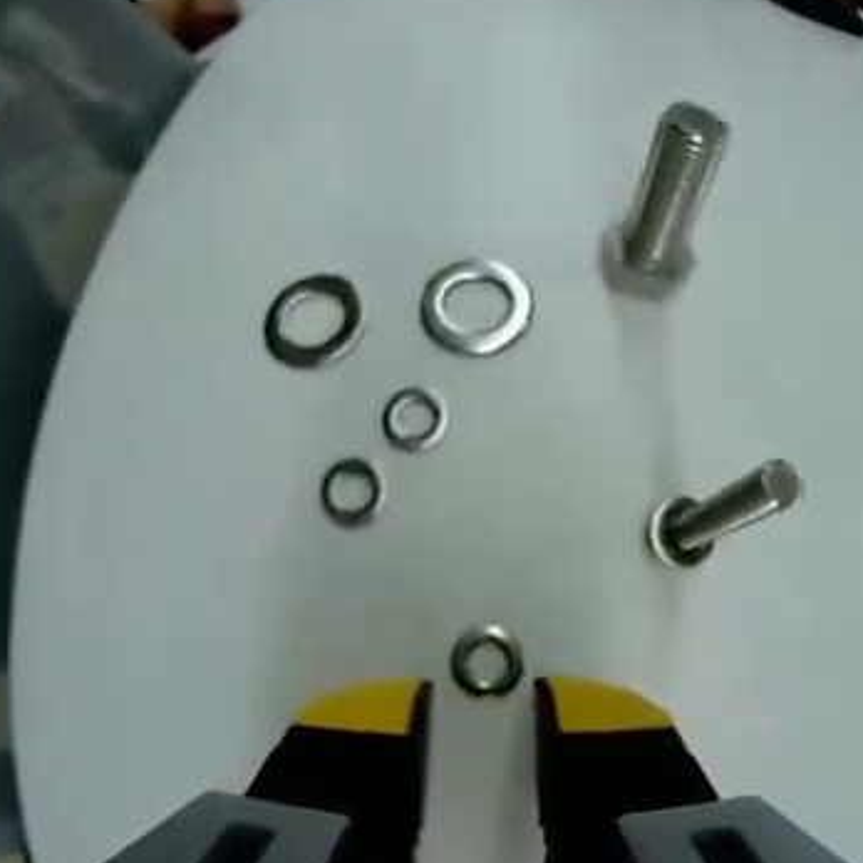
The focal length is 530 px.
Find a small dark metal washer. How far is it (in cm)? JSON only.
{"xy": [358, 469], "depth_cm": 14.9}
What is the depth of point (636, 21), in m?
0.233
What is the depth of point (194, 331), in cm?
17.0
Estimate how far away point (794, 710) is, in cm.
11.8
